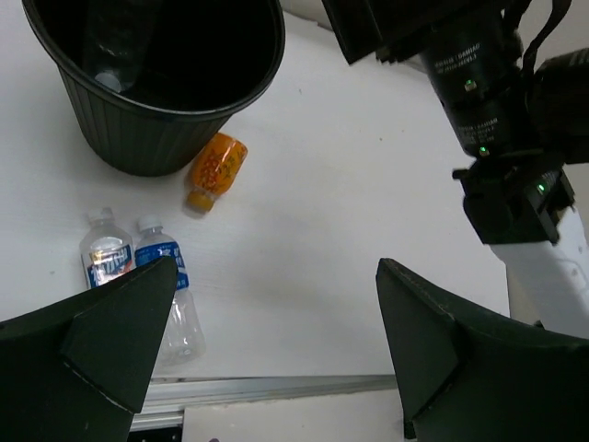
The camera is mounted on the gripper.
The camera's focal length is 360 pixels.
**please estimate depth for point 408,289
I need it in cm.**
10.9cm

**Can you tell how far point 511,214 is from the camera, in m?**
0.286m

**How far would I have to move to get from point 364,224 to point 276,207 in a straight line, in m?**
0.194m

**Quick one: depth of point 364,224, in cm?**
72.4cm

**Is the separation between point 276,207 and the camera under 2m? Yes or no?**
yes

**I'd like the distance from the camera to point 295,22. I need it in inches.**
29.2in

